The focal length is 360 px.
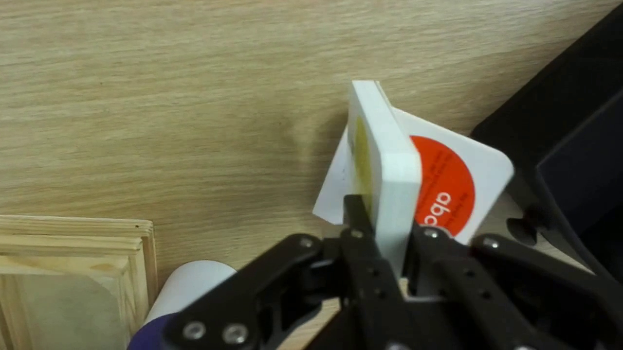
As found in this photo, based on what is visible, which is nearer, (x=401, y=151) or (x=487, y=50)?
(x=401, y=151)

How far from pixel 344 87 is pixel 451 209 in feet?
0.331

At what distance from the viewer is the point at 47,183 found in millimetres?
239

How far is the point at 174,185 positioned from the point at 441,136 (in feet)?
0.580

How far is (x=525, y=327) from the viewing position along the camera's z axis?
0.247ft

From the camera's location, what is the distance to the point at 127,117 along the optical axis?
227 millimetres

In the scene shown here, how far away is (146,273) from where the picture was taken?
0.827 feet

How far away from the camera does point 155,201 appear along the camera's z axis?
25.1cm

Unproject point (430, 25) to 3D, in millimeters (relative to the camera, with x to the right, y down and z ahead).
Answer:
(74, -94, 222)

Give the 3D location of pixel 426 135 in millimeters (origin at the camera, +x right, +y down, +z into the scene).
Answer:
(61, -22, 190)

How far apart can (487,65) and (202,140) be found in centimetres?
19.5

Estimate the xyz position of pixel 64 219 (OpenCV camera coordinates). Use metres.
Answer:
(-0.170, 0.029, 0.246)

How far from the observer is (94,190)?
0.802 ft

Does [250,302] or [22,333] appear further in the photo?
[22,333]

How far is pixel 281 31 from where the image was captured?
0.215 m

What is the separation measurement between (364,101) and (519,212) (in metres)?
0.199

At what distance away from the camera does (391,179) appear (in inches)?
4.69

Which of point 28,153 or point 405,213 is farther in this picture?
point 28,153

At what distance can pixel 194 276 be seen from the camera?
0.842 ft

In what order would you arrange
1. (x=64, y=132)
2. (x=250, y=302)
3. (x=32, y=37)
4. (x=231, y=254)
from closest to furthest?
(x=250, y=302) → (x=32, y=37) → (x=64, y=132) → (x=231, y=254)

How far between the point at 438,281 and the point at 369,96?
9.2 cm

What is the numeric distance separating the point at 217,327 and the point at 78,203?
0.214m

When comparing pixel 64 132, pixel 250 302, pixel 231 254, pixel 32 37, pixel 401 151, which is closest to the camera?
pixel 250 302
